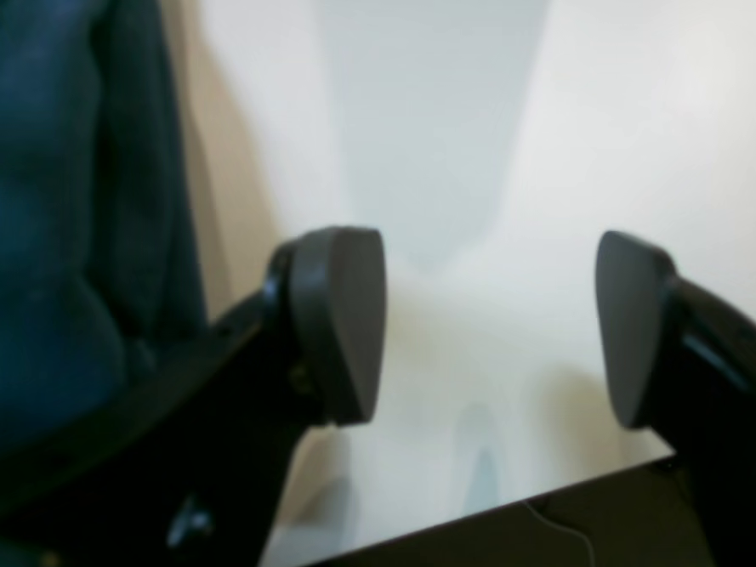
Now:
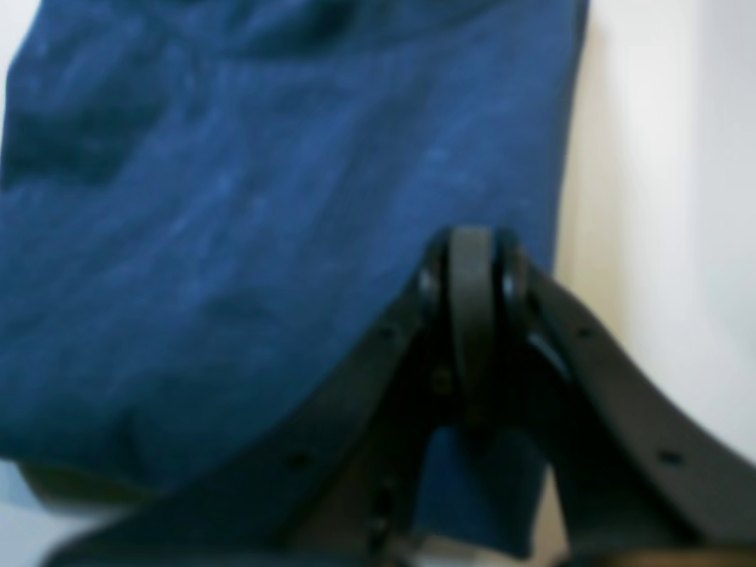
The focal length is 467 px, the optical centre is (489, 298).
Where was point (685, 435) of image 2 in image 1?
on the gripper
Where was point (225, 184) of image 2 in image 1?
out of view
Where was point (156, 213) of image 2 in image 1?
out of view
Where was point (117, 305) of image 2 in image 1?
out of view
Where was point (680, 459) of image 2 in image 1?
on the gripper
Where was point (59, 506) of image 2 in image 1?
out of view
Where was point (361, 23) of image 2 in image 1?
out of view
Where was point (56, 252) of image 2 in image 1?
out of view
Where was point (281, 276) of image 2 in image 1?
out of view
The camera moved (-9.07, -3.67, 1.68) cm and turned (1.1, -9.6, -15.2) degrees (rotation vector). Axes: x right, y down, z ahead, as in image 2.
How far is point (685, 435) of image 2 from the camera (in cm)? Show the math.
Same point in image 1: it moves with the camera, so can't triangulate
Estimated depth ≈ 6.0 cm
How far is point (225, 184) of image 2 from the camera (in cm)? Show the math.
Same point in image 1: out of view, so can't triangulate
Estimated depth ≈ 16.2 cm
